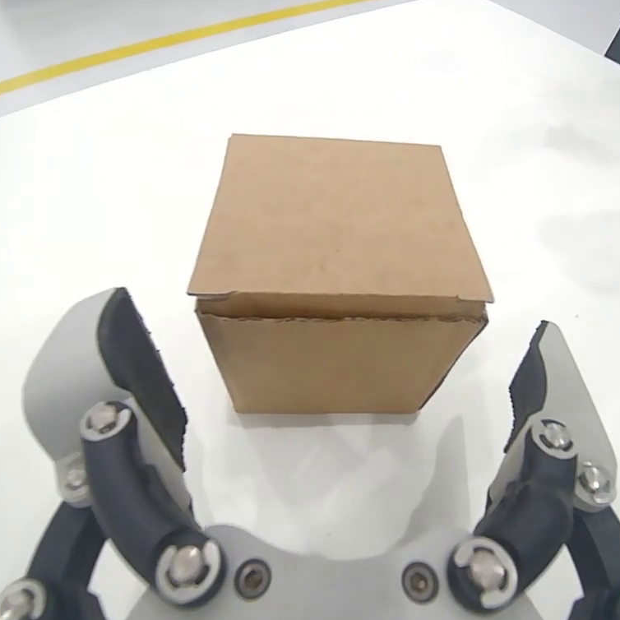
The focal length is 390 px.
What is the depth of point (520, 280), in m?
0.23
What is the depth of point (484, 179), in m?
0.27
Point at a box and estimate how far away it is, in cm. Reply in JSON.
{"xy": [340, 284], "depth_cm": 10.7}
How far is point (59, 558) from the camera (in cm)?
6.9
